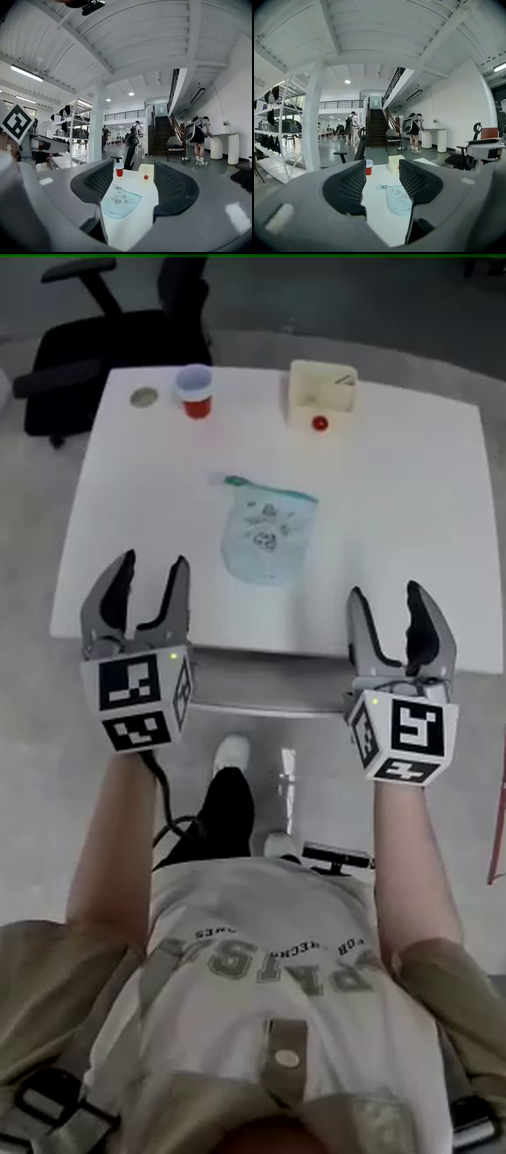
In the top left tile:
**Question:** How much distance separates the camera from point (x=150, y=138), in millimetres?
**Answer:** Somewhere near 2935 millimetres.

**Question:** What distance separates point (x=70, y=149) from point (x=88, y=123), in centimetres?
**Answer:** Somewhere around 76.9 centimetres.

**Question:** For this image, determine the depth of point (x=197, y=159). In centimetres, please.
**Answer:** Roughly 132.3 centimetres.

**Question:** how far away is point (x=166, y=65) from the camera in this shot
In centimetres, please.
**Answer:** Its depth is about 118.5 centimetres.

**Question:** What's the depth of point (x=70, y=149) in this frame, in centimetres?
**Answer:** 130.7 centimetres from the camera.

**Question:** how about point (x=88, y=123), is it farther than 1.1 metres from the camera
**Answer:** Yes.

